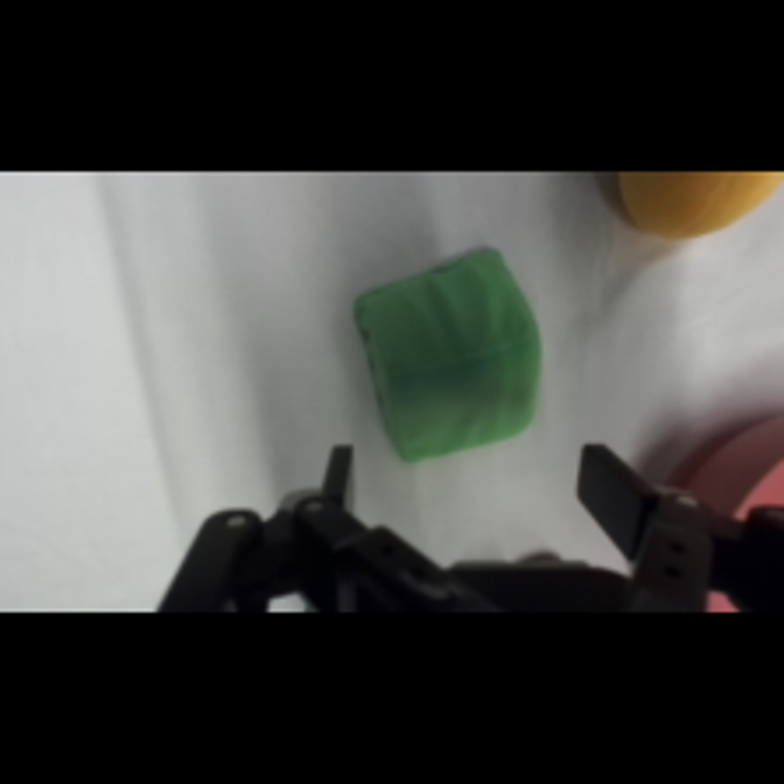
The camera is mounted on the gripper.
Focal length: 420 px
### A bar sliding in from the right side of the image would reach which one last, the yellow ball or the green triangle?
the green triangle

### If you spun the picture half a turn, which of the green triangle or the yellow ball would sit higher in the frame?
the green triangle

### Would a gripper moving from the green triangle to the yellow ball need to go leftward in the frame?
no

